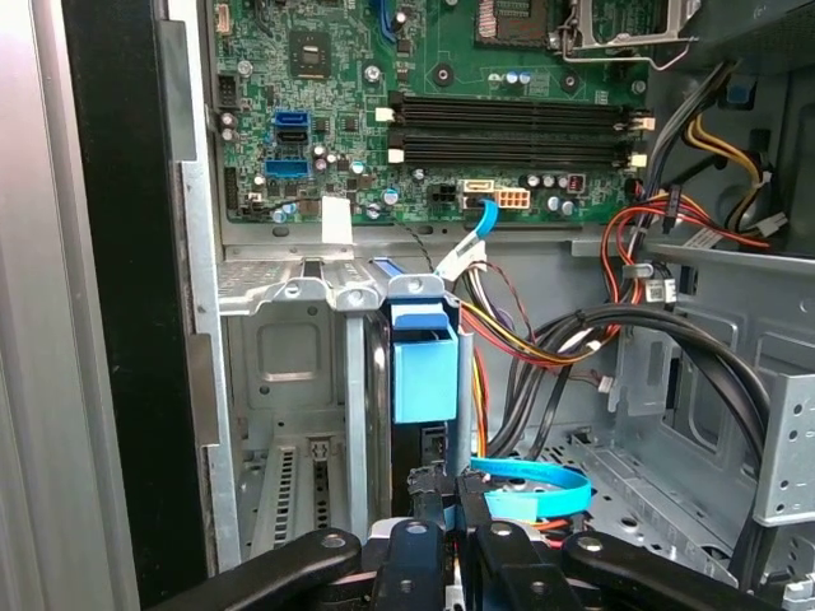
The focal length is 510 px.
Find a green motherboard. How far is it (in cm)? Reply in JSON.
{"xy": [324, 85], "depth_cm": 26.5}
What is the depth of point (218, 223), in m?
0.270
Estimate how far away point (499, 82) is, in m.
0.281
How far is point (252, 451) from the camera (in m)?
0.311
